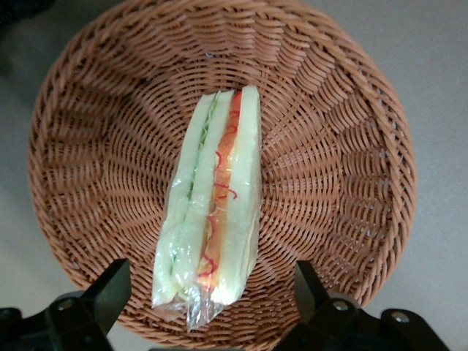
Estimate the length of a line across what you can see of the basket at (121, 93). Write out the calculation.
True span ≈ 29.1 cm
Edges: (28, 175), (414, 175)
Apparent span = 414 - 28 = 386 px
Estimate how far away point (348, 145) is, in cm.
22.1
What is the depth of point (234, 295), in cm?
14.5
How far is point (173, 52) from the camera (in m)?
0.221
